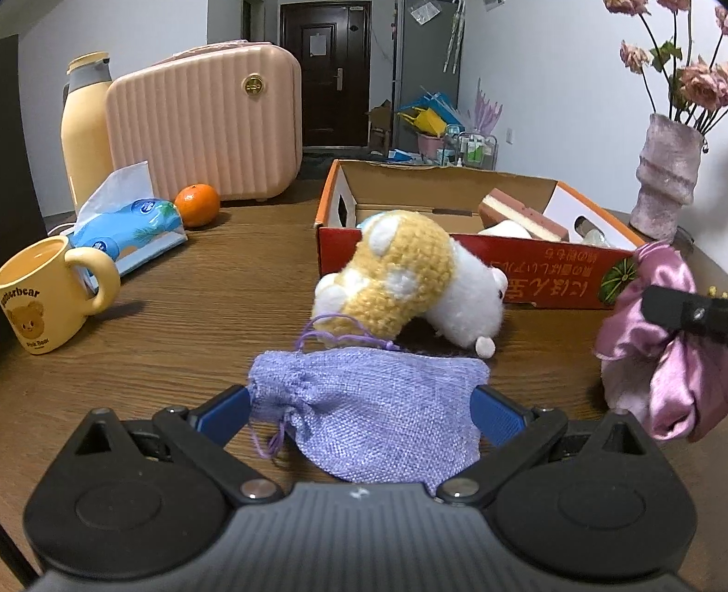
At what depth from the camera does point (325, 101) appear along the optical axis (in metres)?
4.107

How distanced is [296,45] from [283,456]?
4888 millimetres

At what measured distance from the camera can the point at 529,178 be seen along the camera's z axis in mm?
435

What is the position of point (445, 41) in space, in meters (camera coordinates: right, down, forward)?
(0.685, -2.139, 2.265)

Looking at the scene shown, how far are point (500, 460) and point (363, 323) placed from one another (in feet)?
0.432

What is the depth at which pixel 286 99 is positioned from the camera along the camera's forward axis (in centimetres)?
40.6

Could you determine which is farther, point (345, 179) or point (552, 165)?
point (552, 165)

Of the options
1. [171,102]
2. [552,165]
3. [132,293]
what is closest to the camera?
[132,293]

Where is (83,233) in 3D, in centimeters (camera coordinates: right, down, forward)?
(-29.8, -6.9, 27.5)

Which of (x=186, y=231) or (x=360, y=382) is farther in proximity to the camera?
(x=186, y=231)

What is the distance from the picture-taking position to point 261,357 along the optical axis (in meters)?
0.185

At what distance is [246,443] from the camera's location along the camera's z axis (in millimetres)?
176

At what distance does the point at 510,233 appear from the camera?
0.273 meters

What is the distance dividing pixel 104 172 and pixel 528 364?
2.156 ft

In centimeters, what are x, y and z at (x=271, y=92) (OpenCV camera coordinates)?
(-12.1, -26.6, 38.5)

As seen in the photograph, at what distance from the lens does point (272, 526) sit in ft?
0.154

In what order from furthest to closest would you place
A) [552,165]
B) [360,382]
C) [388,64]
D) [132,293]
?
[388,64]
[552,165]
[132,293]
[360,382]

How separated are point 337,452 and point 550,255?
8.70 inches

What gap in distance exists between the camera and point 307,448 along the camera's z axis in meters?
0.158

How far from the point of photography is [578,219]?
0.384m

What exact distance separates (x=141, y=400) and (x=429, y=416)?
0.186 m

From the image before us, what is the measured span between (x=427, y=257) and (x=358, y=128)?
4.736 meters

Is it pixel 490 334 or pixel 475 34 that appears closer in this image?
pixel 490 334
